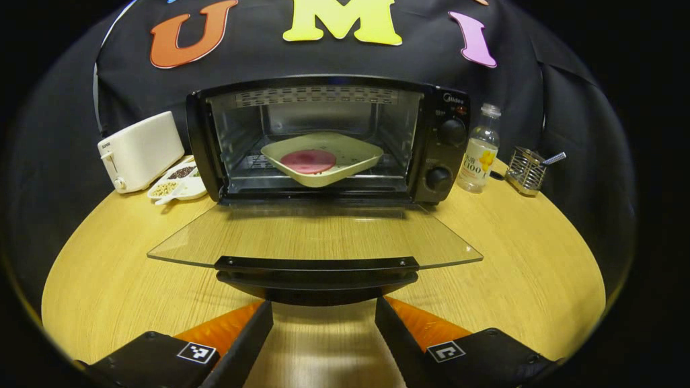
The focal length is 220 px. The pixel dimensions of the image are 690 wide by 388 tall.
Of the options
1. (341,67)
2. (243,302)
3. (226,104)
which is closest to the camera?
(243,302)

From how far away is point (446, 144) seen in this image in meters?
0.23

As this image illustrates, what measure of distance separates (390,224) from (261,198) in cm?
17.7

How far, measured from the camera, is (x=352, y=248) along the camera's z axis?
9.35 inches

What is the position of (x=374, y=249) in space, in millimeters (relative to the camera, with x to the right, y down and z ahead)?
(35, 72, 237)

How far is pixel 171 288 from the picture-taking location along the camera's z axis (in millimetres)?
156

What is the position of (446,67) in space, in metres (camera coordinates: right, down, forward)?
(0.331, -0.464, 0.516)

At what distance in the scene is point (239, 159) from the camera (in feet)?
1.00

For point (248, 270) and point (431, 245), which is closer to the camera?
point (248, 270)

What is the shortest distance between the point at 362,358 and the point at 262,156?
1.110ft

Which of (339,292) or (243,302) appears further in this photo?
(243,302)

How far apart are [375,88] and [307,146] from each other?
0.16m

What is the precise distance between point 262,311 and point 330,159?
0.23 meters

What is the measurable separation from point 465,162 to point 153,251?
532mm

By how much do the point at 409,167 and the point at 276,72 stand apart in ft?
1.58

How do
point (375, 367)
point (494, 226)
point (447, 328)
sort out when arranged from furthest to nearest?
point (494, 226)
point (375, 367)
point (447, 328)

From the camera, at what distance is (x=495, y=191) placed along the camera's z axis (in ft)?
1.23

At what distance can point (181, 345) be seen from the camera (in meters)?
0.05

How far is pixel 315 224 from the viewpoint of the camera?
0.27 meters

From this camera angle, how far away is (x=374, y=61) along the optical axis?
0.50m

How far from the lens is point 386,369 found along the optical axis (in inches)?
4.47

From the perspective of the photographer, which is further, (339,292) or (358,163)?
(358,163)

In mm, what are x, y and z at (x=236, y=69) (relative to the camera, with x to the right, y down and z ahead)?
(-287, -406, 447)
